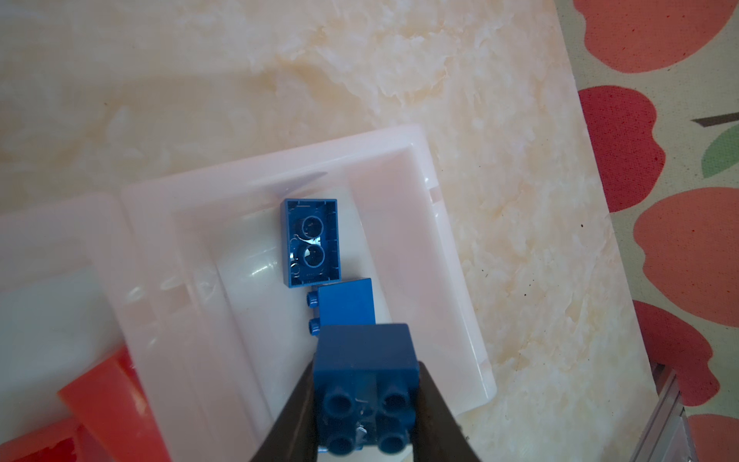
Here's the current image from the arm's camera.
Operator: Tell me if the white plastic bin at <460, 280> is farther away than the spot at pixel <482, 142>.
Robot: No.
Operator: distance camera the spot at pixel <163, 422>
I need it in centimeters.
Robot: ~7.8 cm.
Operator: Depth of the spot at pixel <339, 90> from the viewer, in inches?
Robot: ~7.7 in.
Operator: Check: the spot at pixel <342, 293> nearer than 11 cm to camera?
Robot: No.
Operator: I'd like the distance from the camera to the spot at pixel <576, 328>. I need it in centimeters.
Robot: ~31.3 cm.
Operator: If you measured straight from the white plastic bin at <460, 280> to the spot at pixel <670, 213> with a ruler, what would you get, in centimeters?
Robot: ~44.6 cm.
